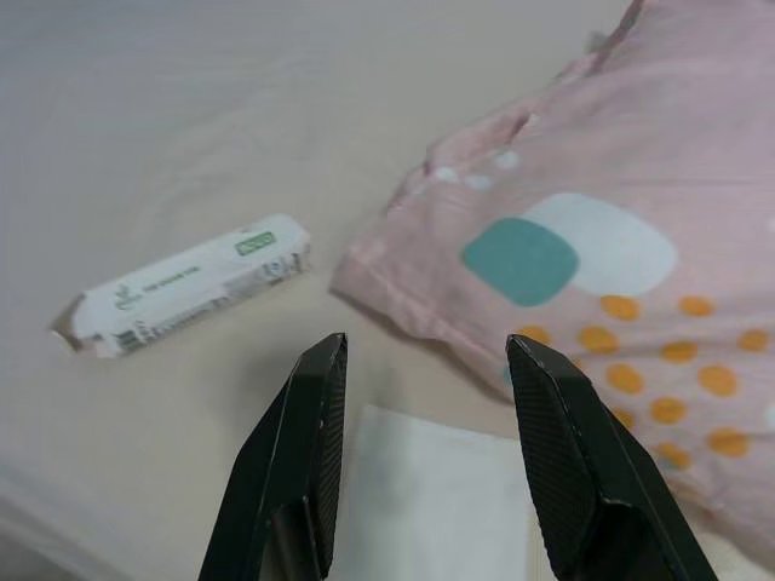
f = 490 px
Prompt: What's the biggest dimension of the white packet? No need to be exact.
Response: 6 inches

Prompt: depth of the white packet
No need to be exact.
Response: 12 inches

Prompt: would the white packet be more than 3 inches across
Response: no

